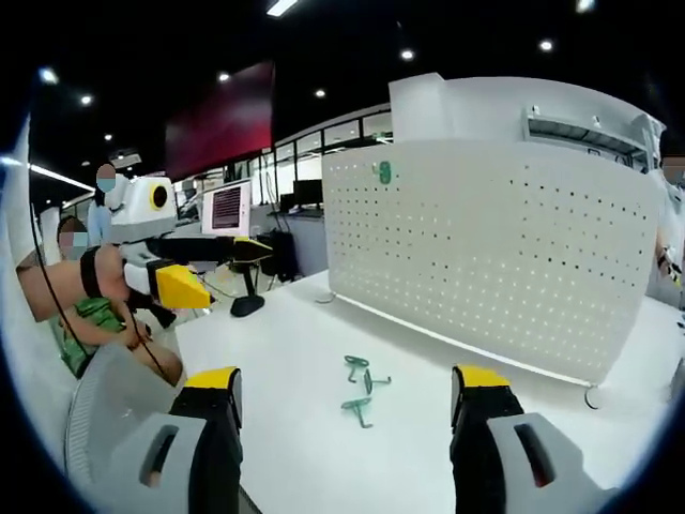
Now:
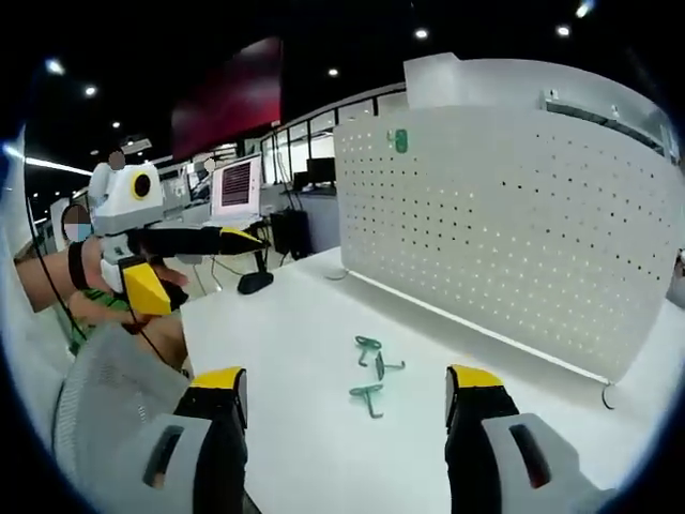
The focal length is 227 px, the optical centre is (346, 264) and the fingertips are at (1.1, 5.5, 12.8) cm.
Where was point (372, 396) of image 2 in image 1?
[361, 408]
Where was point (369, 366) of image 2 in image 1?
[358, 382]
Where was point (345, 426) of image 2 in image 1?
[337, 436]
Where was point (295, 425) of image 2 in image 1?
[292, 437]
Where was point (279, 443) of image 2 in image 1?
[278, 453]
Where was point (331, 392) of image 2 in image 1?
[323, 406]
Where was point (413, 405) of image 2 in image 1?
[400, 415]
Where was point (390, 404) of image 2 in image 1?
[378, 415]
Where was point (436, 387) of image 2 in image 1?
[421, 397]
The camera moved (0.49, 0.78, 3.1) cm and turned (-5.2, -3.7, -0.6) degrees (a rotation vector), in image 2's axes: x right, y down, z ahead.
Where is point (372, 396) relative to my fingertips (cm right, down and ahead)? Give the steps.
In image 1: (361, 408)
Lens distortion: too large to triangulate
Depth ≈ 25.9 cm
Right of the camera ≈ 3.4 cm
Down from the camera ≈ 17.1 cm
Offset = (right, down, depth) - fingertips = (3.4, 17.1, 25.9) - (1.1, 5.5, 12.8) = (2.3, 11.6, 13.1) cm
Between the fingers? no
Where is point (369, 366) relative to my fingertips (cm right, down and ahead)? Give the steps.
In image 1: (358, 382)
Lens distortion: small
Without the rotation = (358, 382) rotated by (5.2, 3.7, 0.6) degrees = (371, 358)
Disparity in y = 358 - 366 = -8 px, too small to triangulate
Depth ≈ 30.7 cm
Right of the camera ≈ 3.5 cm
Down from the camera ≈ 14.9 cm
Offset = (right, down, depth) - fingertips = (3.5, 14.9, 30.7) - (1.1, 5.5, 12.8) = (2.4, 9.4, 17.9) cm
Between the fingers? no
